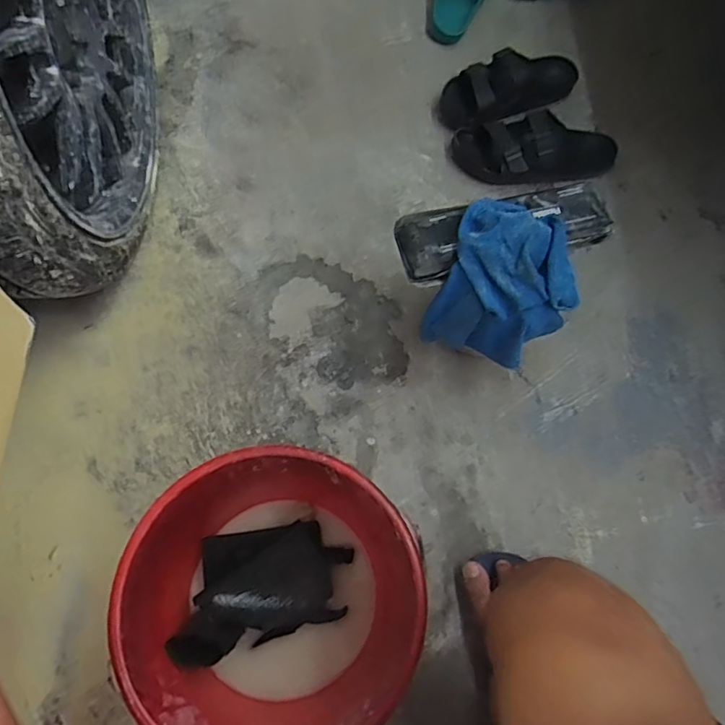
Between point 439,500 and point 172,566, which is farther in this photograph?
point 439,500

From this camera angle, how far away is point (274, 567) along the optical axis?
0.614 m

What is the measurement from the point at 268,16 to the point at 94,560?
42.43 inches

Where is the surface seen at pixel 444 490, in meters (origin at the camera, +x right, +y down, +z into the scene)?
(0.116, 0.182, 0.767)

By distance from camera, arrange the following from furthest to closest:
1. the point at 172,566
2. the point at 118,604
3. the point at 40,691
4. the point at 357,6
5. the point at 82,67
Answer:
the point at 357,6
the point at 82,67
the point at 40,691
the point at 172,566
the point at 118,604

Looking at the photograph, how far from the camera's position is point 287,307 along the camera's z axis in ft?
2.826

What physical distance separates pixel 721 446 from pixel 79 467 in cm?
94.2

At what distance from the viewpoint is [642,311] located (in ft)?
3.002

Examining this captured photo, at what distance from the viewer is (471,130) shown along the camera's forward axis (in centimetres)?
99.1

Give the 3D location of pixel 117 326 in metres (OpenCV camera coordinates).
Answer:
(-0.380, -0.057, 0.838)

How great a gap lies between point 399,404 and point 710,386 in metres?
0.497

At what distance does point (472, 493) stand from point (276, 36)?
997 millimetres

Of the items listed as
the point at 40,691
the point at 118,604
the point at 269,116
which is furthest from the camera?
the point at 269,116

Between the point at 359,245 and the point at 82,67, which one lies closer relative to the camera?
the point at 82,67

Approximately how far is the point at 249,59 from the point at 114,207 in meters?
0.504

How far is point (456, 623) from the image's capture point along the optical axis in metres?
0.701

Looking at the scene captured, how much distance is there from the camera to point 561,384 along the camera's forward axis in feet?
2.766

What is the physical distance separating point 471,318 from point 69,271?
482 mm

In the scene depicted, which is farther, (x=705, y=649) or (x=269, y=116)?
(x=269, y=116)

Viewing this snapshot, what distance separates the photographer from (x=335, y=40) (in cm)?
115.7

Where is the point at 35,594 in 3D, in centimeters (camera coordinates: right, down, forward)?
(-40.9, 29.0, 67.6)

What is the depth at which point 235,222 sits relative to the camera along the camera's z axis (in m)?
0.910

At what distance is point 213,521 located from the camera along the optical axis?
66.8 centimetres
